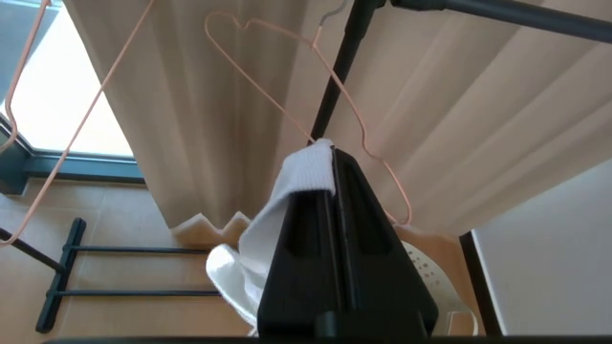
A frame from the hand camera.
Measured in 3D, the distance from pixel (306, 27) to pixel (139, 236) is 108.4 cm.
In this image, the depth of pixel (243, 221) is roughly 130.5 cm.
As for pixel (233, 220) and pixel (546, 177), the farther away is pixel (233, 220).
